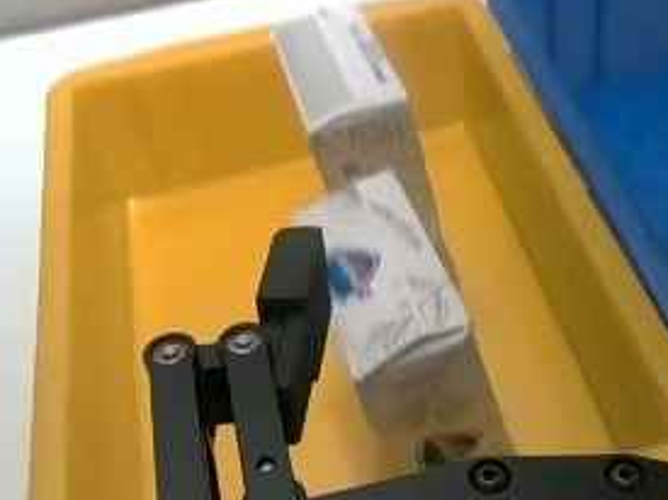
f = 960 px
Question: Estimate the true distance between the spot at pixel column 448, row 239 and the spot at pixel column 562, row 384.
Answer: 90 millimeters

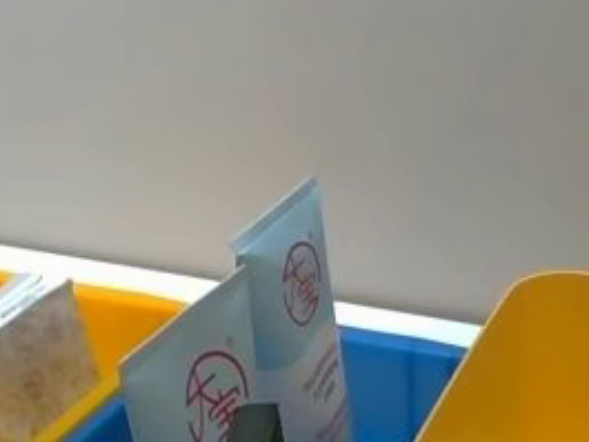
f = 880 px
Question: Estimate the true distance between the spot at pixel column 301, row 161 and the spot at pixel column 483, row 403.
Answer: 276 millimeters

